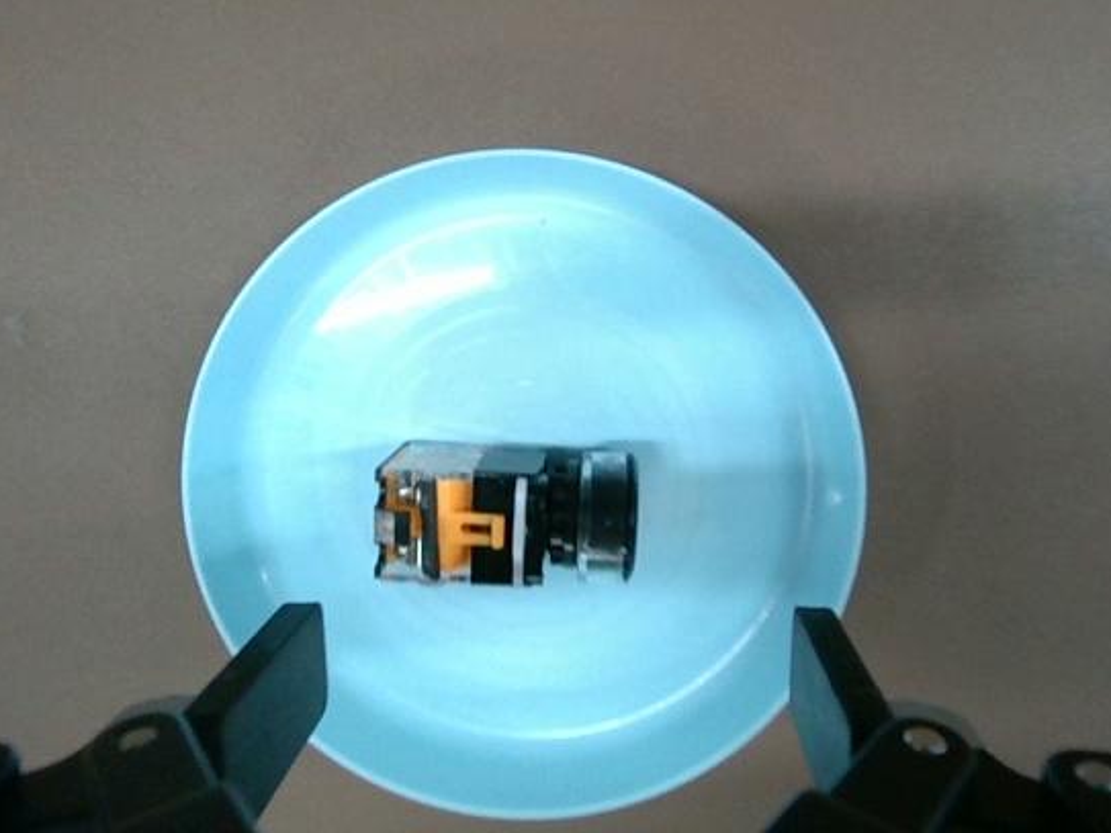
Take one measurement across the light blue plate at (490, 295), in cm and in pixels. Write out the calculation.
Physical size ≈ 18.6 cm
Edge pixels: (304, 228), (750, 735)
Size in pixels = √((750 − 304)² + (735 − 228)²) = 675 px
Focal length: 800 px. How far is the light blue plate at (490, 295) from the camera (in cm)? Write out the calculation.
Depth = focal length × physical size / size in pixels = 800 × 18.6 / 675 = 22.0 cm
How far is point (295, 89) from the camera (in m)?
0.223
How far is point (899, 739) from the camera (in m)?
0.106
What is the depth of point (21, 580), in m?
0.237
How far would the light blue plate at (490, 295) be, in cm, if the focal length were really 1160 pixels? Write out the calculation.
Depth = focal length × physical size / size in pixels = 1160 × 18.6 / 675 = 32.0 cm
